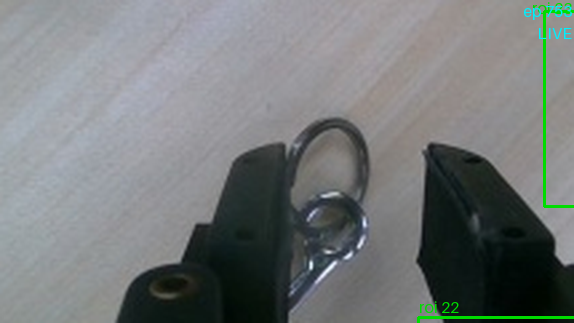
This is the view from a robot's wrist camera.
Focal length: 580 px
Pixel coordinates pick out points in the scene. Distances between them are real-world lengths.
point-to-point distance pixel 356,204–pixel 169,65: 2.4 inches.
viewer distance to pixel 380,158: 6.1 inches.
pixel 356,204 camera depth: 6.0 inches.
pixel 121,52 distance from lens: 5.9 inches.
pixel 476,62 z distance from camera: 6.2 inches.
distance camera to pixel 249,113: 6.0 inches.
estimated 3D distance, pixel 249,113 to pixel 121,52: 1.4 inches.
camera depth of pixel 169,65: 5.9 inches.
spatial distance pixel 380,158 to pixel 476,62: 1.5 inches.
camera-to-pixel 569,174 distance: 6.4 inches.
